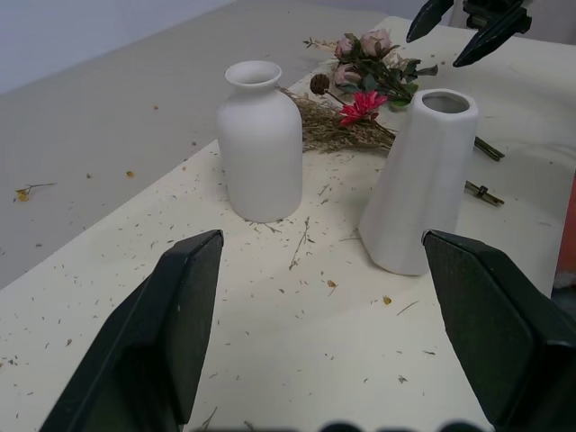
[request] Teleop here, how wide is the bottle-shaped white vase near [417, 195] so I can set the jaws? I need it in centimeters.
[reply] ~5.6 centimeters
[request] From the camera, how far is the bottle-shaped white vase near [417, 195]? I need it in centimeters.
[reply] ~24.1 centimeters
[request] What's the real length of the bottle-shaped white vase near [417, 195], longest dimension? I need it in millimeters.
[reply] ~140 millimeters
